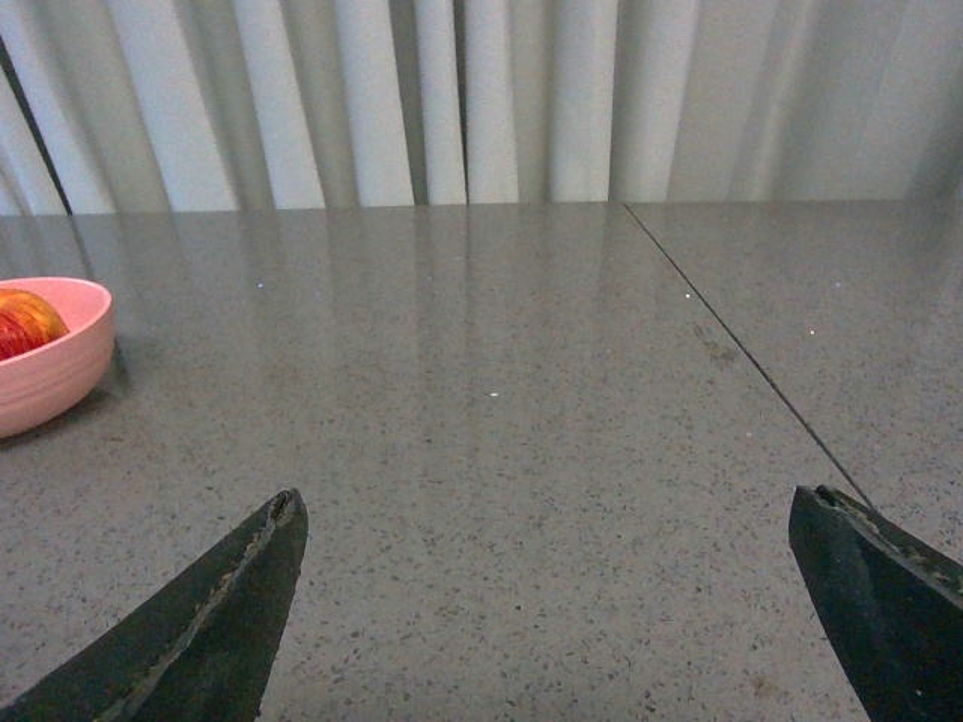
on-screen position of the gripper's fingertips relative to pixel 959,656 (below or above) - Above
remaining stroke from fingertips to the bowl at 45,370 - 178 mm
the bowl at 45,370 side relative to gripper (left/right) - Left
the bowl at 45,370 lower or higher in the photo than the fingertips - Higher
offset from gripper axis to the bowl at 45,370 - 226 mm to the left, 79 mm down
